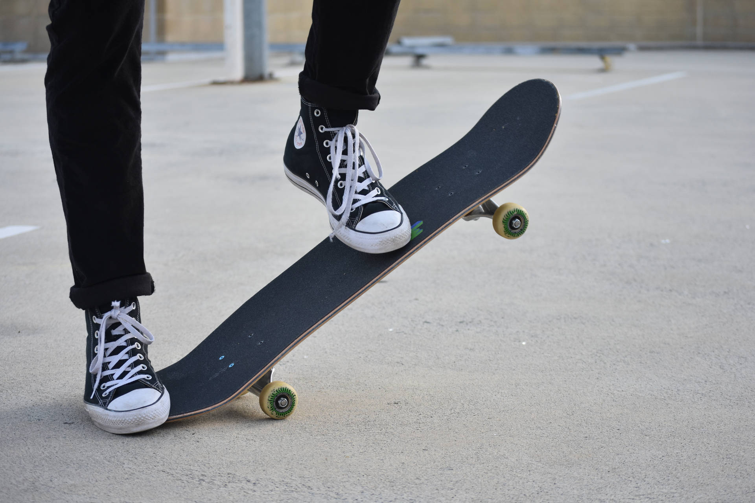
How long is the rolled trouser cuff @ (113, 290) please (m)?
Roughly 0.116 m

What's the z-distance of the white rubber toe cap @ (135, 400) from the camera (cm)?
Roughly 157.0 cm

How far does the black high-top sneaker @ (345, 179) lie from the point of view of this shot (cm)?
Roughly 172.3 cm

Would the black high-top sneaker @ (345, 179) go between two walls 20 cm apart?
Yes

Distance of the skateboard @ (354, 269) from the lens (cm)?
Roughly 173.3 cm

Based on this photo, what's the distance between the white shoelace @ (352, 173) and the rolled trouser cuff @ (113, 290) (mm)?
Roughly 391 mm

